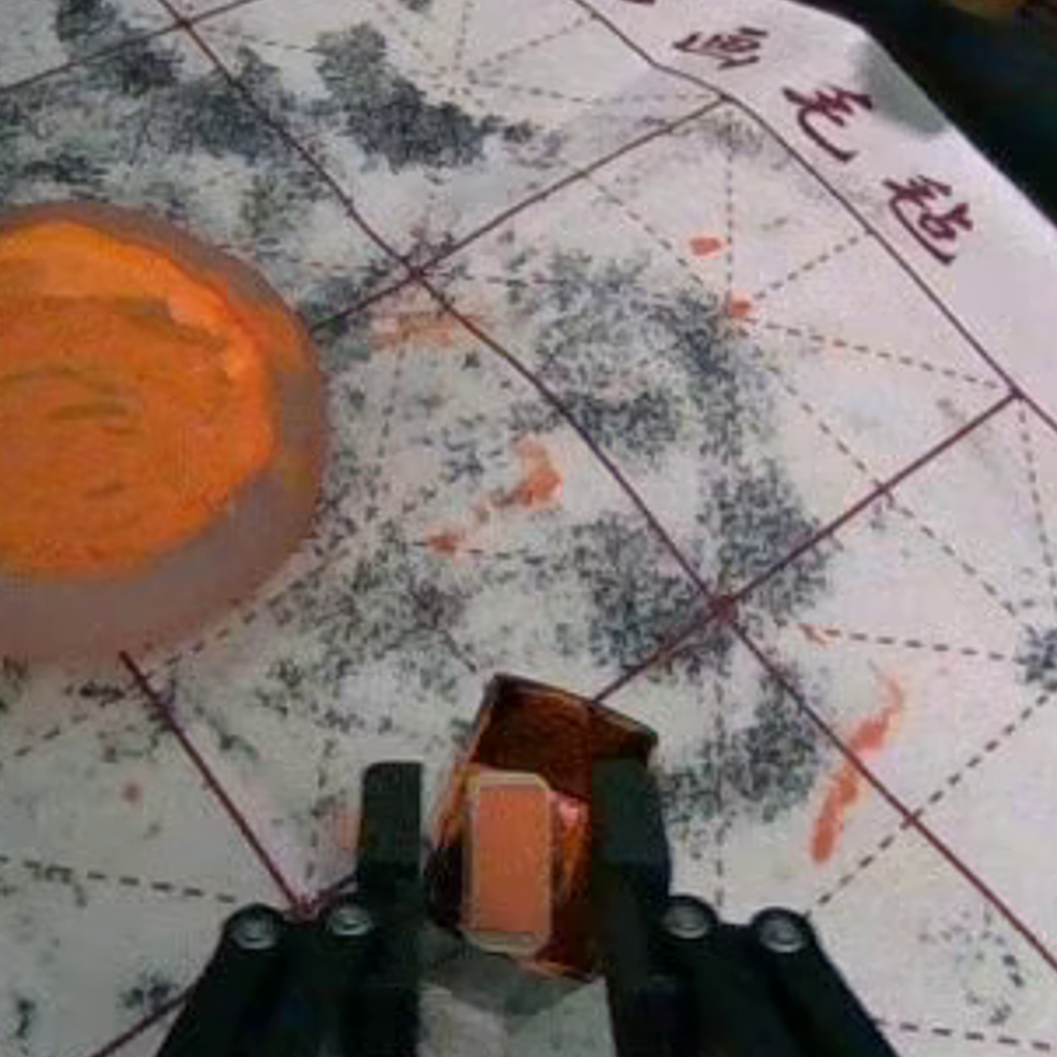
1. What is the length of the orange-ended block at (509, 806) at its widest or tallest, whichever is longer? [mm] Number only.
19
